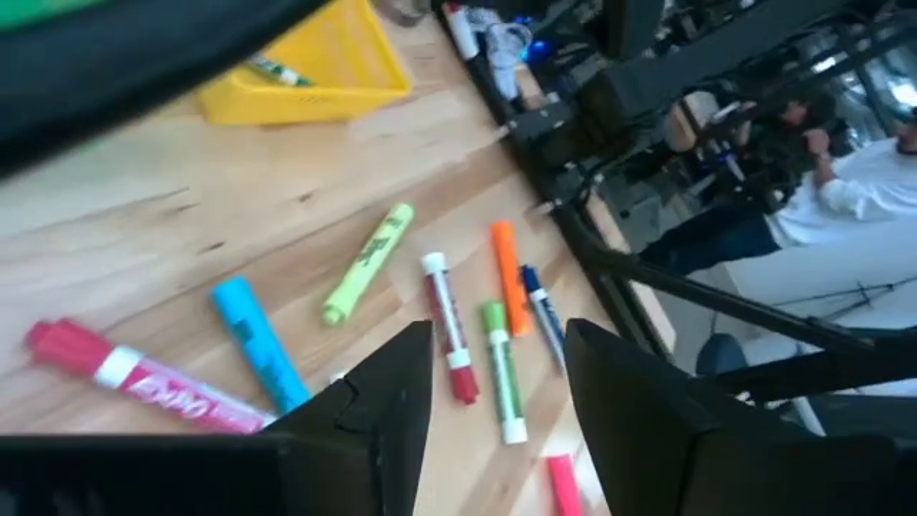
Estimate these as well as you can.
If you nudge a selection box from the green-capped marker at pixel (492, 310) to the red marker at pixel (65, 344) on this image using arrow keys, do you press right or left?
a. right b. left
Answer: b
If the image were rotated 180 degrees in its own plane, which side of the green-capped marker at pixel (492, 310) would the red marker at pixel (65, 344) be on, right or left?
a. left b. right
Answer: b
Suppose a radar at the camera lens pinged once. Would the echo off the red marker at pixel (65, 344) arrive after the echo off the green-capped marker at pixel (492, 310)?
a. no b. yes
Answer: a
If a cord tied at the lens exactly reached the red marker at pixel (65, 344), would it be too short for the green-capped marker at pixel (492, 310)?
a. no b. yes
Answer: b
